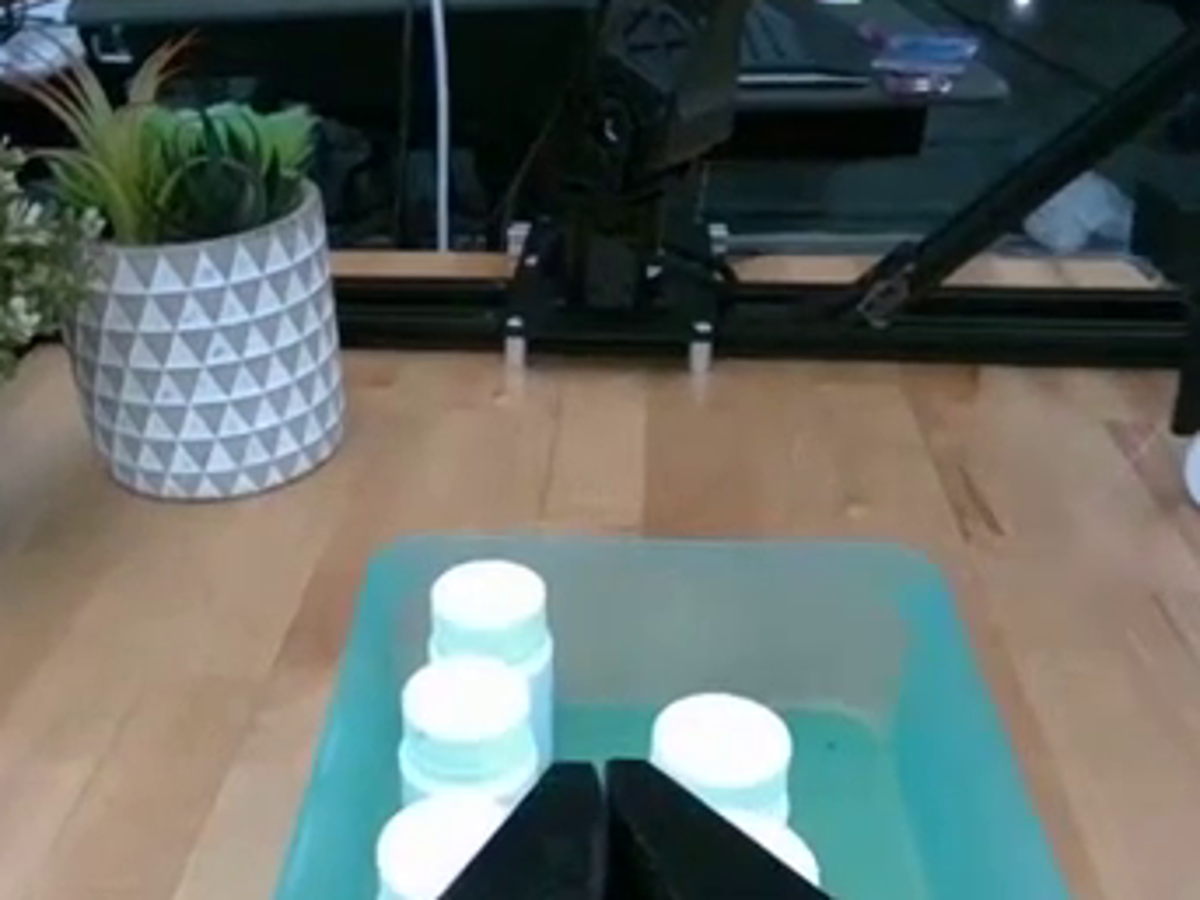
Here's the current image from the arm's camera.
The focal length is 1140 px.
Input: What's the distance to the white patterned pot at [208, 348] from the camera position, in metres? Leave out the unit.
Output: 0.510
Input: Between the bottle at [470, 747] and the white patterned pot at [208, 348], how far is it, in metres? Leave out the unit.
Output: 0.278
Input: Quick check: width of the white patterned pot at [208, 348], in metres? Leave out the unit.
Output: 0.125
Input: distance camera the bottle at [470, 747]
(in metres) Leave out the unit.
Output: 0.312
